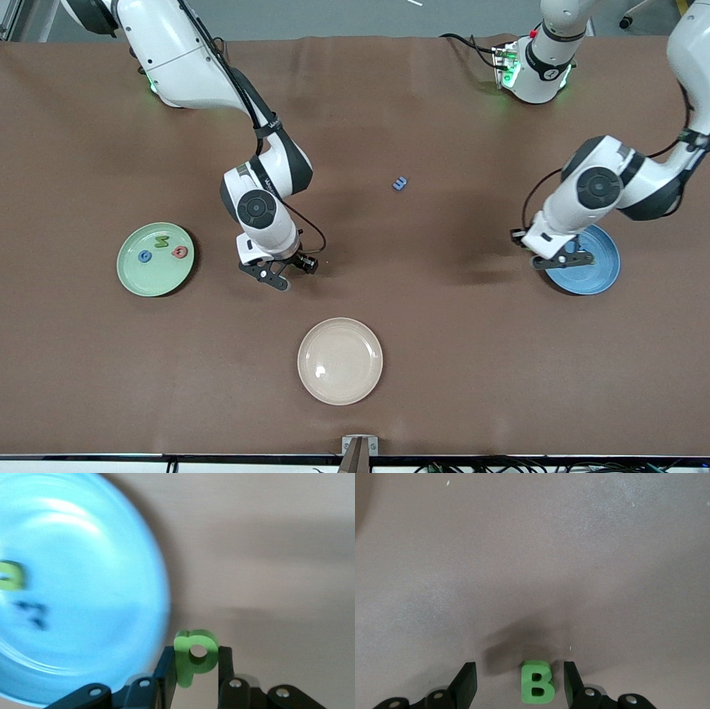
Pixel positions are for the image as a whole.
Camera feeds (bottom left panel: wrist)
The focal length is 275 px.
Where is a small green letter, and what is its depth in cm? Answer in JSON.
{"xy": [9, 574], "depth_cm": 21.6}
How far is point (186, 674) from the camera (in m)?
0.154
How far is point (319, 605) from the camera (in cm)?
21.1
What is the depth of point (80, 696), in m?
0.107
